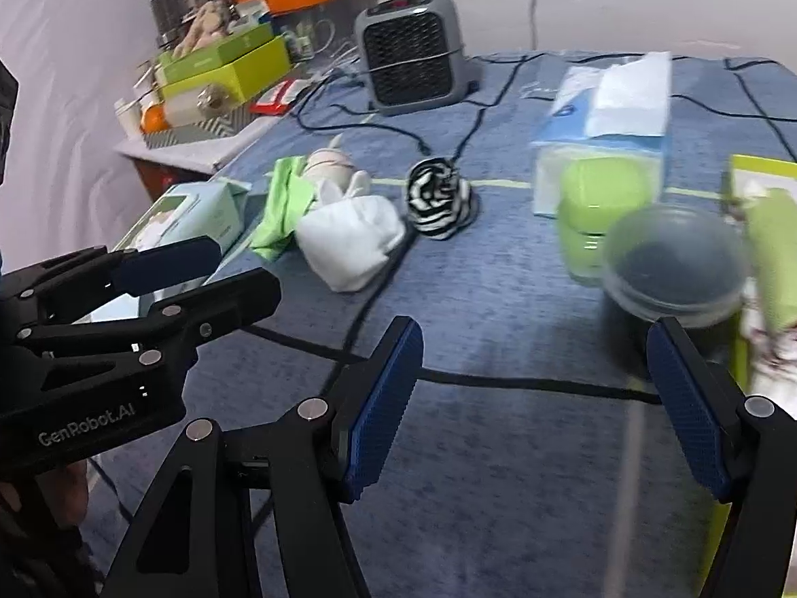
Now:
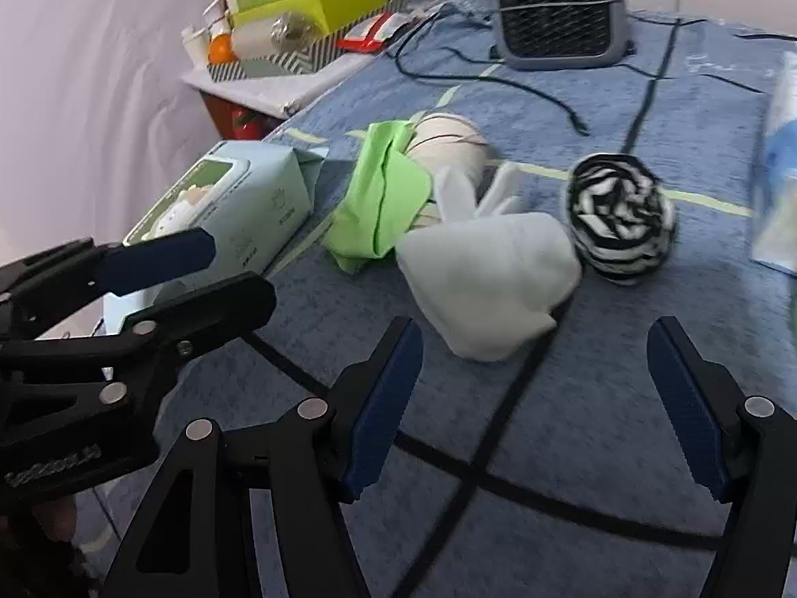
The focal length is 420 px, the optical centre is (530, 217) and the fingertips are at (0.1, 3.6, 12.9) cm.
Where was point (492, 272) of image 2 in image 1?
[347, 232]
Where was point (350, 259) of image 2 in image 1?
[269, 248]
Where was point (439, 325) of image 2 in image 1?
[321, 273]
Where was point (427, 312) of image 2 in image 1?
[314, 267]
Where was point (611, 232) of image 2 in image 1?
[427, 206]
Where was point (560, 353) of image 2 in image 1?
[397, 281]
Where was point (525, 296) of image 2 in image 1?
[368, 244]
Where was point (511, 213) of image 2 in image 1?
[358, 196]
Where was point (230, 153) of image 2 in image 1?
[183, 190]
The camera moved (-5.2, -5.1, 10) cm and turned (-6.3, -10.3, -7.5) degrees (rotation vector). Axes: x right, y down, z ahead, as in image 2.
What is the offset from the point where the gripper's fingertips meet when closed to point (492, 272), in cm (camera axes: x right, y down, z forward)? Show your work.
In image 1: (347, 232)
Lens distortion: small
Corrected for the turn = (347, 232) rotated by (6.3, 10.3, 7.5) degrees = (433, 168)
Parallax in y = 168 - 272 = -104 px
Pixels from centre = 168 - 217 = -49 px
Depth = (focal length * move down - pixels from centre * move ahead) / parallax = (420 * (-5.1) - (-49) * 10) / (-104) = (-2142 - (-490)) / (-104) = -1652 / (-104) = 15.9 cm
Right of the camera = (x - centre x) * depth / focal length = (492 - 530) * 15.9 / 420 = -1.4 cm
Down from the camera = (y - centre y) * depth / focal length = (272 - 217) * 15.9 / 420 = 2.1 cm
Offset = (right, down, depth) - fingertips = (-1.4, 2.1, 15.9) - (0.1, 3.6, 12.9) = (-1.5, -1.5, 3.0) cm
Between the fingers? no
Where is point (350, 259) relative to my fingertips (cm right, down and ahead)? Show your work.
In image 1: (269, 248)
Lens distortion: significant, but it mostly cancels in the depth
Corrected for the turn = (269, 248) rotated by (6.3, 10.3, 7.5) degrees = (365, 174)
Parallax in y = 174 - 259 = -85 px
Pixels from centre = 174 - 217 = -43 px
Depth = (focal length * move down - pixels from centre * move ahead) / parallax = (420 * (-5.1) - (-43) * 10) / (-85) = (-2142 - (-430)) / (-85) = -1712 / (-85) = 20.1 cm
Right of the camera: about -9.3 cm
Down from the camera: about 2.2 cm
Offset = (right, down, depth) - fingertips = (-9.3, 2.2, 20.1) - (0.1, 3.6, 12.9) = (-9.4, -1.4, 7.2) cm
Between the fingers? no
